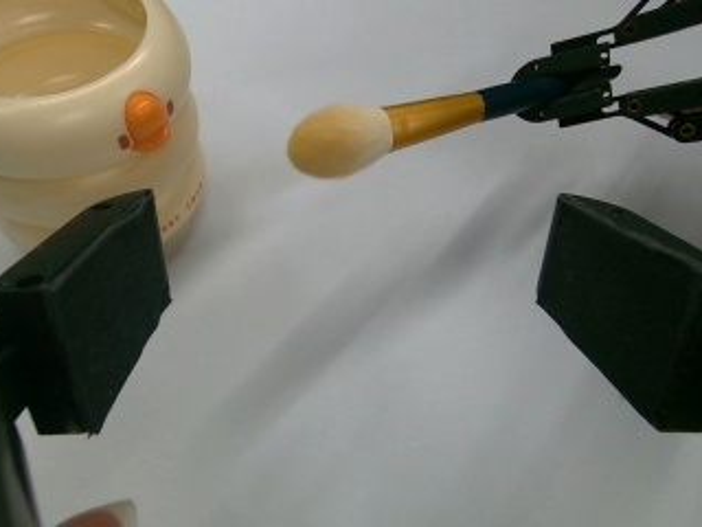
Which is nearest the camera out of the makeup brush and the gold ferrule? the makeup brush
